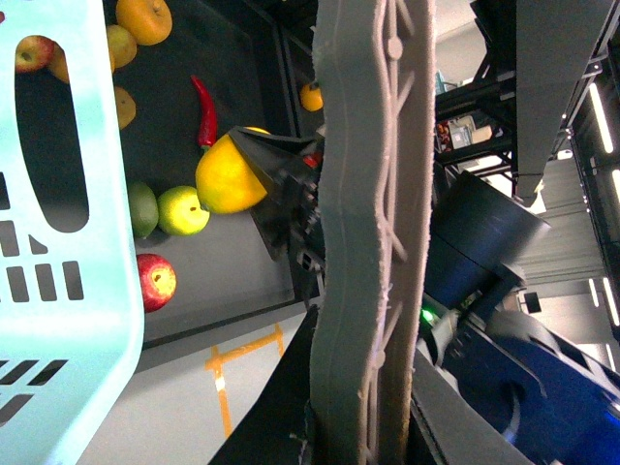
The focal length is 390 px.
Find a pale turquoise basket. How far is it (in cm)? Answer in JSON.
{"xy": [70, 348], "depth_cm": 21.7}
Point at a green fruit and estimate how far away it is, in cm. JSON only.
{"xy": [142, 202], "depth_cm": 54.1}
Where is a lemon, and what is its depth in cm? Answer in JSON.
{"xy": [229, 188], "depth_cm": 25.4}
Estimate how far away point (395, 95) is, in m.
0.06
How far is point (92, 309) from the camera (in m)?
0.23
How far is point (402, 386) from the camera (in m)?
0.07
